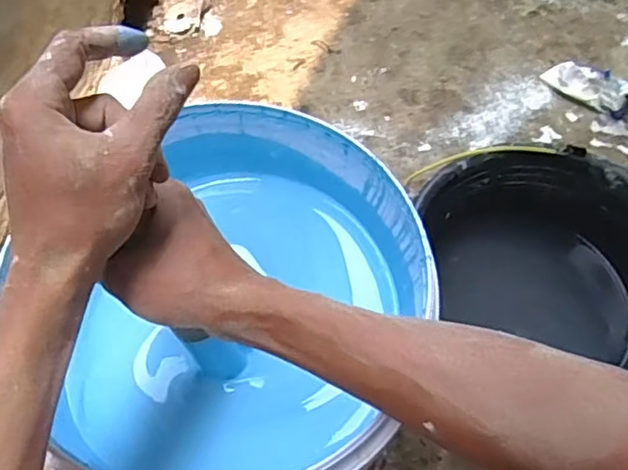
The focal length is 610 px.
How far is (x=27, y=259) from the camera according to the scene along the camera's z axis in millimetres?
279

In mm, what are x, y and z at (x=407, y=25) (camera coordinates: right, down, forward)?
(162, -371, 1075)

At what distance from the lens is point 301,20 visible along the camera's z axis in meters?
1.083

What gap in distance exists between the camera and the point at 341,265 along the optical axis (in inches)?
24.06

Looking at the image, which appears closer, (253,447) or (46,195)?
(46,195)

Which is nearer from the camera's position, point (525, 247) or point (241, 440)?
point (241, 440)

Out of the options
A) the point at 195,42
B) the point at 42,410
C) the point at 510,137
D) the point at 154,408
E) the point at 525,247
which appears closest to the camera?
the point at 42,410

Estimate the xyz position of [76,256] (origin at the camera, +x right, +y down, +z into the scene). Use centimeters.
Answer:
(-11.3, 1.0, 28.3)

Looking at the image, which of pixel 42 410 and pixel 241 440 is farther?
pixel 241 440

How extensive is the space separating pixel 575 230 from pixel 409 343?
501mm

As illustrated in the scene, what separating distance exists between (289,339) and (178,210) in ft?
0.324

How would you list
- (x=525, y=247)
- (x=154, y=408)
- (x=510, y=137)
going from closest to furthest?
(x=154, y=408) → (x=525, y=247) → (x=510, y=137)

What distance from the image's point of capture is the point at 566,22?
1088mm

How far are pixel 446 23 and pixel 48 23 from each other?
66.1 centimetres

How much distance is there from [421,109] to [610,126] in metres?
0.287

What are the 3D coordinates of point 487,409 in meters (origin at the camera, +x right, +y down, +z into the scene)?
(0.081, 0.082, 0.299)

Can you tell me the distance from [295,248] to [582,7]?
0.810 metres

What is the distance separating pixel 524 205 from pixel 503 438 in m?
0.496

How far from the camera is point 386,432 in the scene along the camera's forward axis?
38.7 centimetres

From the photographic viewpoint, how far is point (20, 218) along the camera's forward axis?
27.9cm

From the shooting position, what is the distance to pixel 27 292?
276 mm

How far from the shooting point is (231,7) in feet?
3.647

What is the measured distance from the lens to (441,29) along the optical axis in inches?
42.35
